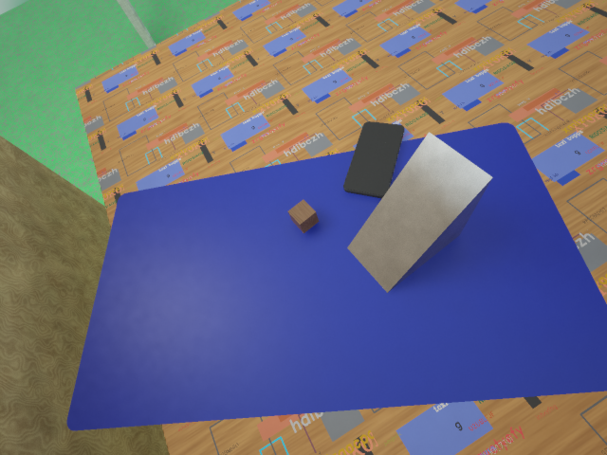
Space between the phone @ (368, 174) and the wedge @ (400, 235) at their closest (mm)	26
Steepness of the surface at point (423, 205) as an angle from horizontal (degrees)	47
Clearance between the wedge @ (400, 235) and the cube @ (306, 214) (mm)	61
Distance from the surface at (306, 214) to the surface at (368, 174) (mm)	119
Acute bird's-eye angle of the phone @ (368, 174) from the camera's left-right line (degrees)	71
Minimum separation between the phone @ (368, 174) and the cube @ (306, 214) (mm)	62
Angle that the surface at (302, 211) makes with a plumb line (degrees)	90
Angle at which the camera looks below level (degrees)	61
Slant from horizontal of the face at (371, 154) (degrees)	0
